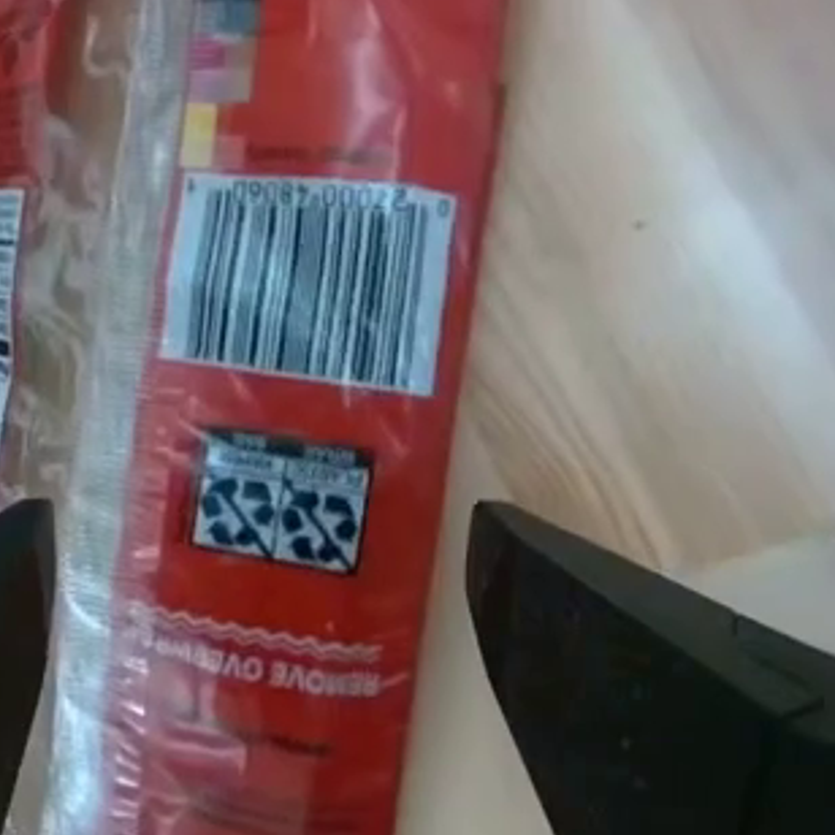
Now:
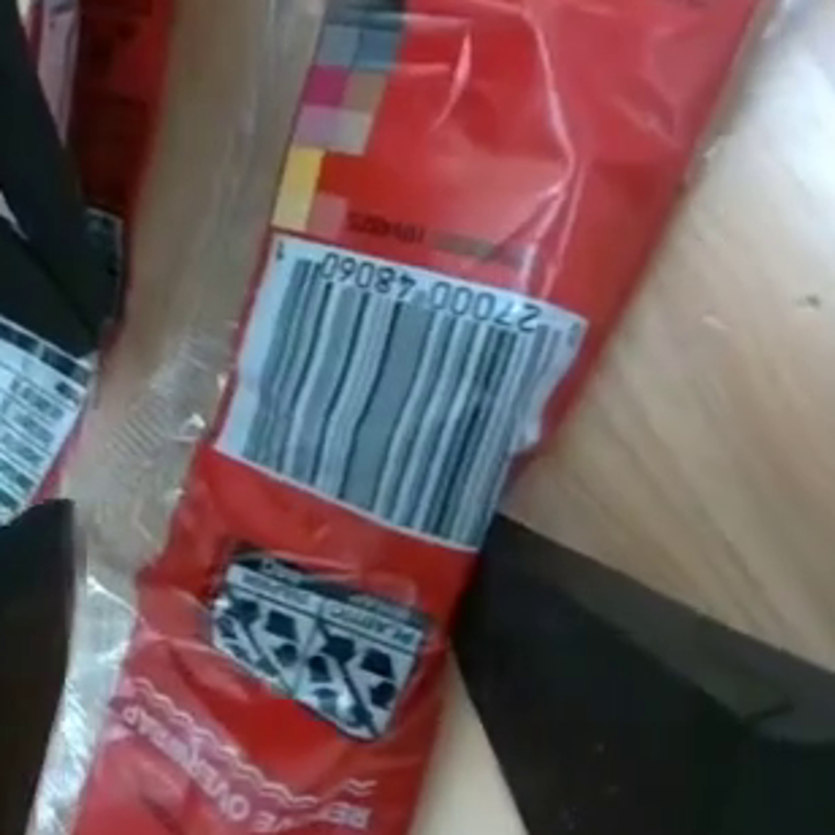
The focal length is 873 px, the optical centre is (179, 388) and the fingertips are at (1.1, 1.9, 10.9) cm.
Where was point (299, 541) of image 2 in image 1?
[256, 416]
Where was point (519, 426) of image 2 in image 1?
[413, 285]
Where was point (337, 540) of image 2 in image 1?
[287, 407]
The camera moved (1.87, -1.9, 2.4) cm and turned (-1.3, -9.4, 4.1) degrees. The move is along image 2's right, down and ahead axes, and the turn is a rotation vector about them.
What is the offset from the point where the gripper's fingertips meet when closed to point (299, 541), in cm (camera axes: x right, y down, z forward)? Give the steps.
Match in image 1: (256, 416)
Lens distortion: small
Without the rotation = (256, 416) rotated by (1.3, 9.4, -4.1) degrees = (405, 386)
Parallax in y = 386 − 541 = -155 px
Pixels from centre = 386 − 388 = -2 px
Depth = (focal length × move down − pixels from centre × move ahead) ÷ parallax = (873 × (-1.9) − (-2) × 2.4) ÷ (-155) = (-1658.7 − (-4.8)) ÷ (-155) = -1653.9 ÷ (-155) = 10.7 cm
Right of the camera = (x − centre x) × depth ÷ focal length = (299 − 179) × 10.7 ÷ 873 = 1.5 cm
Down from the camera = (y − centre y) × depth ÷ focal length = (541 − 388) × 10.7 ÷ 873 = 1.9 cm
From the fingertips = (right, down, depth) − fingertips = (1.5, 1.9, 10.7) − (1.1, 1.9, 10.9) = (0.4, 0.0, -0.2) cm
If I closed now, would that point be between the fingertips? yes
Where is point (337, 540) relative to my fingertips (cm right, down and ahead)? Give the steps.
Match in image 1: (287, 407)
Lens distortion: small
Without the rotation = (287, 407) rotated by (1.3, 9.4, -4.1) degrees = (437, 374)
Parallax in y = 374 − 540 = -166 px
Pixels from centre = 374 − 388 = -14 px
Depth = (focal length × move down − pixels from centre × move ahead) ÷ parallax = (873 × (-1.9) − (-14) × 2.4) ÷ (-166) = (-1658.7 − (-33.6)) ÷ (-166) = -1625.1 ÷ (-166) = 9.8 cm
Right of the camera = (x − centre x) × depth ÷ focal length = (337 − 179) × 9.8 ÷ 873 = 1.8 cm
Down from the camera = (y − centre y) × depth ÷ focal length = (540 − 388) × 9.8 ÷ 873 = 1.7 cm
From the fingertips = (right, down, depth) − fingertips = (1.8, 1.7, 9.8) − (1.1, 1.9, 10.9) = (0.7, -0.2, -1.1) cm
If I closed now, would that point be between the fingertips? yes
